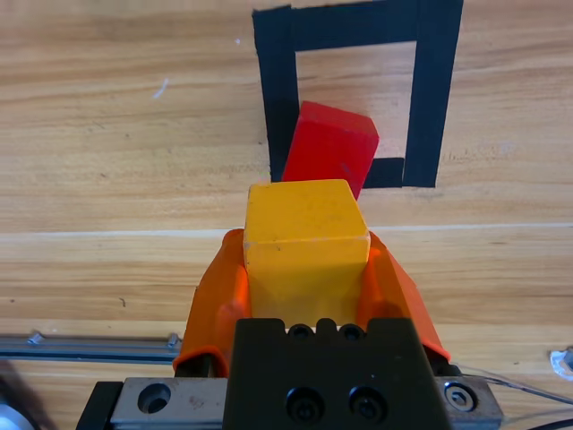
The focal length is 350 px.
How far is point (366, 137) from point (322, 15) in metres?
0.07

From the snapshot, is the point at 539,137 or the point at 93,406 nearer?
the point at 93,406

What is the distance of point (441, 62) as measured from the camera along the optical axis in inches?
7.12

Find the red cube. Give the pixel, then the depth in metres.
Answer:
(330, 149), 0.172 metres

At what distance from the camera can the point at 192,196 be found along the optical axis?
0.24 meters

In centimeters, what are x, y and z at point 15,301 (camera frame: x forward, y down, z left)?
(30.8, 7.0, 24.0)

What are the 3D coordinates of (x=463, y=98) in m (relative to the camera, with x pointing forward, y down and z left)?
(0.189, -0.067, -0.096)

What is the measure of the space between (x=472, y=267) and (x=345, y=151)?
141 millimetres

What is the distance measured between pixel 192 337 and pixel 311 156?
11.0cm

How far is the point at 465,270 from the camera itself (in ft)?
0.81

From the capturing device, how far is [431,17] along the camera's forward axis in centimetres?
17.1

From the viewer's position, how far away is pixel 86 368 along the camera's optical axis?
0.35m

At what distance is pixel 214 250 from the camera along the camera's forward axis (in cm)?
25.8

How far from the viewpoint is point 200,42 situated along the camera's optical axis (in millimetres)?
187

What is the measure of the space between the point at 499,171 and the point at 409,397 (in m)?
0.19

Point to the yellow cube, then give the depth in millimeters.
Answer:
[306, 235], 115 millimeters

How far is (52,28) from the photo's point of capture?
0.19 meters

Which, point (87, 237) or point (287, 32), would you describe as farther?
point (87, 237)

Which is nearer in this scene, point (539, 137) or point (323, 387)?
point (323, 387)
